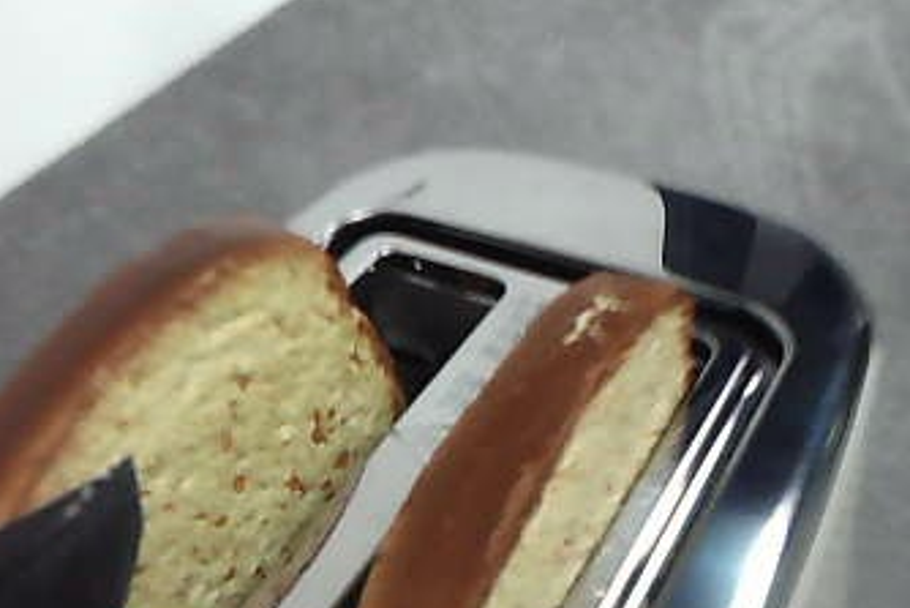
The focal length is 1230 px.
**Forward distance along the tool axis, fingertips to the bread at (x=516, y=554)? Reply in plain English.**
Looking down the gripper's axis, the fingertips are behind the bread at (x=516, y=554) by 4.7 cm.

